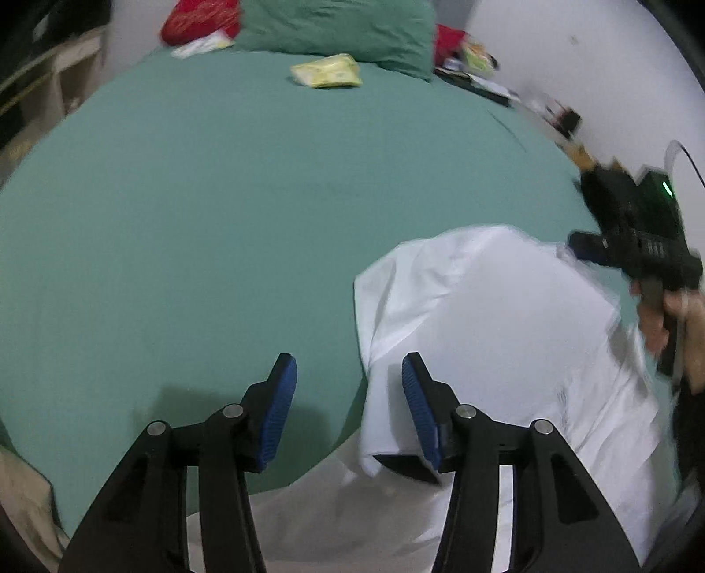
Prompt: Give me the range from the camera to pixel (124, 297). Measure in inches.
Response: 4.7

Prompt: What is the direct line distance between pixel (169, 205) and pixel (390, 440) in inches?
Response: 8.1

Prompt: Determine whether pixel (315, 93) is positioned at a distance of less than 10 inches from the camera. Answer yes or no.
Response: no

